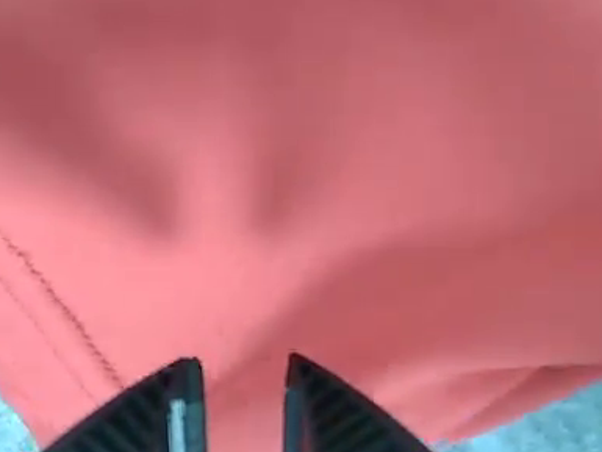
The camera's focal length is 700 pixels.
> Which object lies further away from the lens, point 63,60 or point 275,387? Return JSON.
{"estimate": "point 275,387"}
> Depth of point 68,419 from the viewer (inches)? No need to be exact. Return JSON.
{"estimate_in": 6}
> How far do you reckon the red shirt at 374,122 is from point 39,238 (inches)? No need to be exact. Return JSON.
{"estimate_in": 3}
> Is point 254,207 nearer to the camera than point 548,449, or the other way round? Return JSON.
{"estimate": "point 254,207"}
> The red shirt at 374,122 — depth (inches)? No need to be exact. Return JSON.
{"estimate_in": 6}
